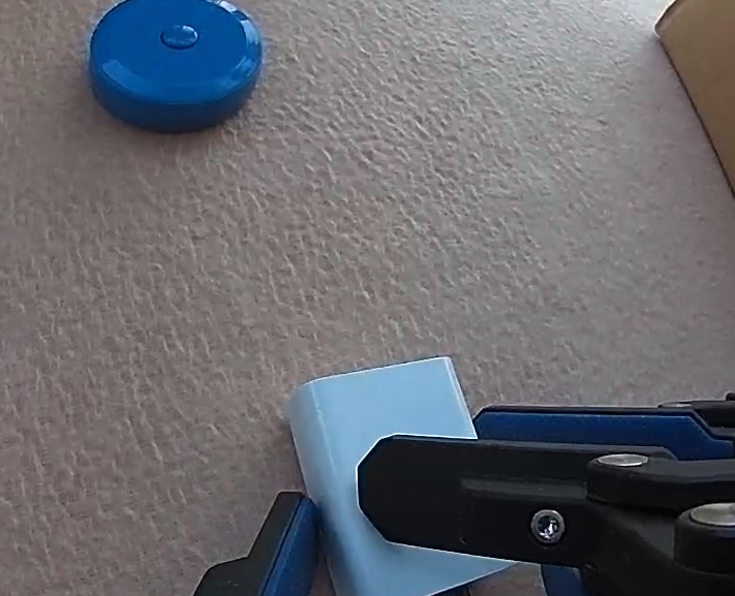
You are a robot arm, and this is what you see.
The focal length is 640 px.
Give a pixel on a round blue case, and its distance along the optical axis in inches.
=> column 176, row 58, 6.2 inches
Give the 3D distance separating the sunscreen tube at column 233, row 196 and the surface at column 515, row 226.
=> No sunscreen tube in this image.
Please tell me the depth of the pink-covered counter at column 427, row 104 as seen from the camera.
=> 7.9 inches.
